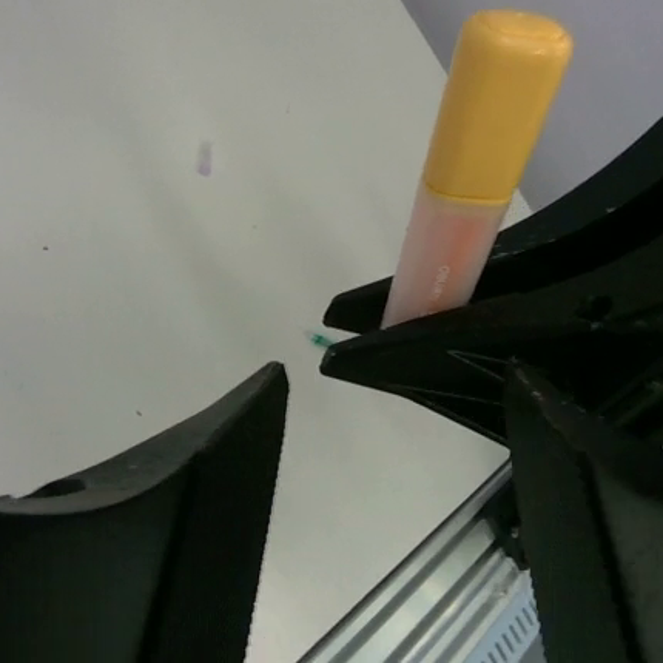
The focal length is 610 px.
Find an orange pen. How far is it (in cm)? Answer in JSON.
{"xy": [509, 62], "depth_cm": 11.5}
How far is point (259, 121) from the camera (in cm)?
59.4
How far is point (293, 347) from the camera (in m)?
0.517
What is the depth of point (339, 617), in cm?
45.2
